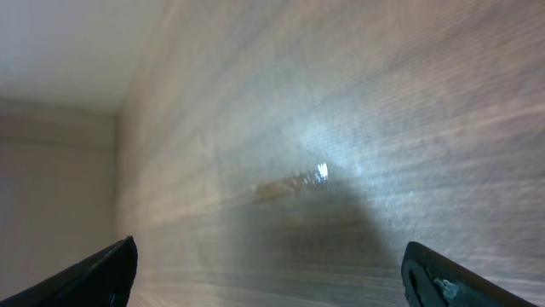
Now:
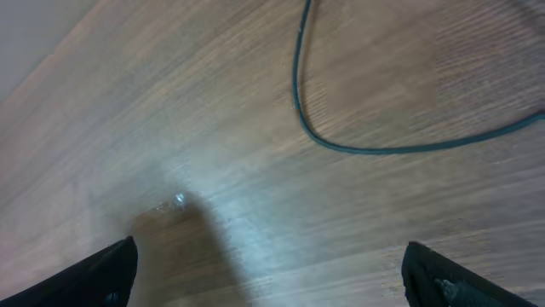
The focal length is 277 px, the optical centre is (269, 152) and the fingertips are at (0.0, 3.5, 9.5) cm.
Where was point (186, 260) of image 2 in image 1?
[331, 257]
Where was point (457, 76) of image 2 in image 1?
out of view
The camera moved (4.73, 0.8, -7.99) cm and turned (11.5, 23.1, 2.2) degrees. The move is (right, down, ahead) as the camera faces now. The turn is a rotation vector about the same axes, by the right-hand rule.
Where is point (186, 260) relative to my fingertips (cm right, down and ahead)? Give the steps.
Match in image 1: (331, 257)
Lens distortion: small
With the camera's turn undone = (331, 257) rotated by (-11.5, -23.1, -2.2) degrees = (223, 325)
Shift in y = 325 - 260 = 65 px
Pixels from centre = 325 - 152 = 173 px
Depth = (focal length * move down - pixels from centre * move ahead) / shift = (277 * 0.8 - 173 * (-7.99)) / 65 = (221.6 - (-1382.27)) / 65 = 1603.87 / 65 = 24.7 cm
Right of the camera = (x - centre x) * depth / focal length = (186 - 269) * 24.7 / 277 = -7.4 cm
Down from the camera = (y - centre y) * depth / focal length = (260 - 152) * 24.7 / 277 = 9.6 cm
Offset = (right, down, depth) - fingertips = (-7.4, 9.6, 24.7) - (0.0, 3.5, 9.5) = (-7.4, 6.1, 15.2) cm
Would closing now pinch that exact spot? no
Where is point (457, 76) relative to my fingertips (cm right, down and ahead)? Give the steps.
Match in image 1: out of view, so can't triangulate
Depth ≈ 17.1 cm
Right of the camera = (x - centre x) * depth / focal length = (457 - 269) * 17.1 / 277 = 11.6 cm
Down from the camera = (y - centre y) * depth / focal length = (76 - 152) * 17.1 / 277 = -4.7 cm
Offset = (right, down, depth) - fingertips = (11.6, -4.7, 17.1) - (0.0, 3.5, 9.5) = (11.6, -8.2, 7.6) cm
Would closing now pinch that exact spot? no
